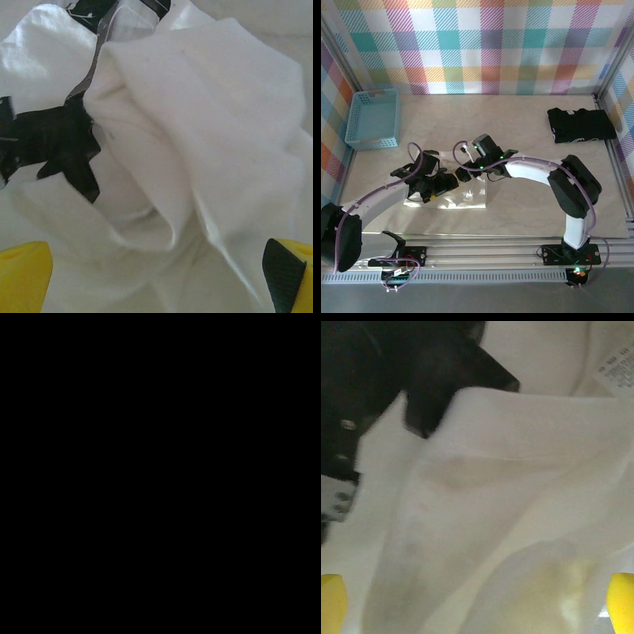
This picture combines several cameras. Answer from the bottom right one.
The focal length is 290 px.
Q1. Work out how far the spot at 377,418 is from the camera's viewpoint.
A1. Its depth is about 87 millimetres.

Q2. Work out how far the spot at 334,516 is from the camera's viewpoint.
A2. Its depth is about 94 millimetres.

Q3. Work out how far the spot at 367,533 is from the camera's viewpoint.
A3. Its depth is about 120 millimetres.

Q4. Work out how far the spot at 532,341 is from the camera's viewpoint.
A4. Its depth is about 129 millimetres.

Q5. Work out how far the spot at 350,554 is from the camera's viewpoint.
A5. Its depth is about 119 millimetres.

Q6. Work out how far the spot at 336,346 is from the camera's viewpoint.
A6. Its depth is about 74 millimetres.

